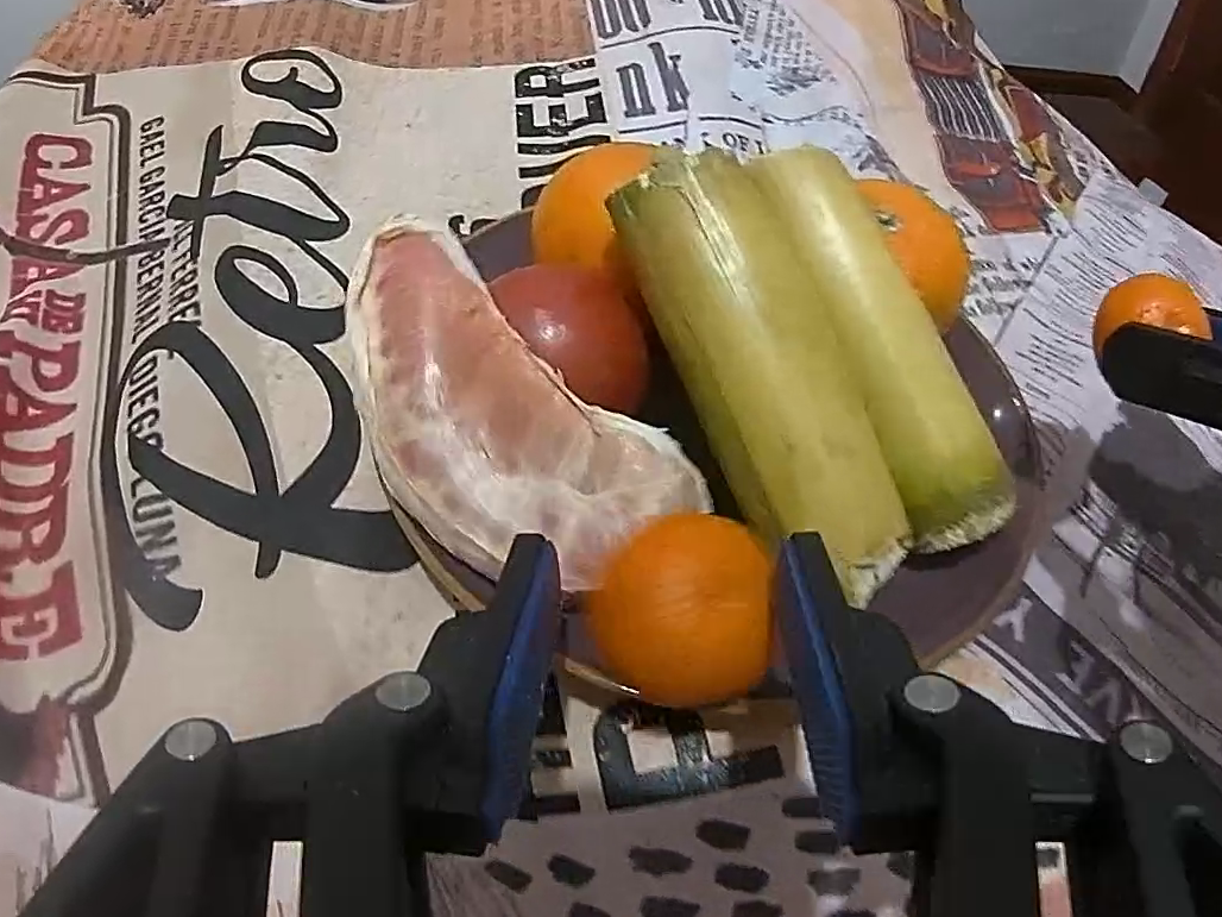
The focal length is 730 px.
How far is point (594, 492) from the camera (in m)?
0.150
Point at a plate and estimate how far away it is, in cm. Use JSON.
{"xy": [1000, 542], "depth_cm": 17.8}
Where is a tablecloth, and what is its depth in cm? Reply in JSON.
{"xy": [79, 435], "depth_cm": 17.6}
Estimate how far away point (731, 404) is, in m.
0.157
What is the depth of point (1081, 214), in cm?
31.4
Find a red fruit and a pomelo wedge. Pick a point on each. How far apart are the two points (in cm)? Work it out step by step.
Red fruit: at (575, 334), depth ≈ 17.1 cm
Pomelo wedge: at (495, 410), depth ≈ 15.2 cm
Difference across the image ≈ 2.2 cm
Depth difference = 17.1 - 15.2 = 1.9 cm
Straight-line distance = √(difference across the image² + depth difference²) = √(2.2² + 1.9²) = 2.9 cm
